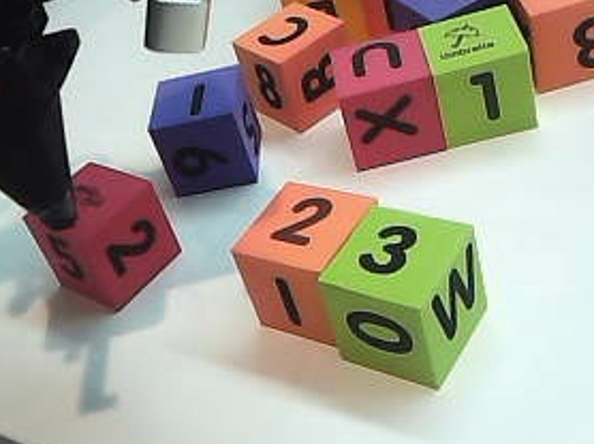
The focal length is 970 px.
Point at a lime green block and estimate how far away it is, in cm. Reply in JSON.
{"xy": [402, 287], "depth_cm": 38.9}
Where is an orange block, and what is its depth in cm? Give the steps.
Pixel: (302, 229)
Edge pixels: (273, 328), (315, 186)
Span in the image = √((315 - 273)² + (328 - 186)²) = 148 px
Physical span ≈ 6.9 cm
Distance from the camera = focal length × physical span / span in the image = 970 × 6.9 / 148 = 45.2 cm
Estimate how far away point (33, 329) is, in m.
0.51
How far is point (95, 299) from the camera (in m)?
0.51
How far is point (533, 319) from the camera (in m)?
0.42
